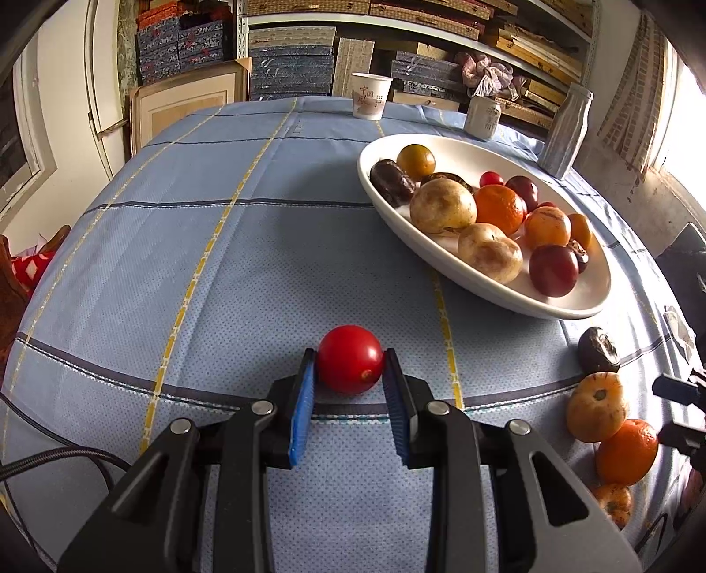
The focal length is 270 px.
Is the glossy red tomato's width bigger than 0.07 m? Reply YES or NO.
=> NO
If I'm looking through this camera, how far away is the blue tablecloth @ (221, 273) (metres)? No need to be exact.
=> 0.16 m
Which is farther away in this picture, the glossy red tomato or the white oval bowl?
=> the white oval bowl
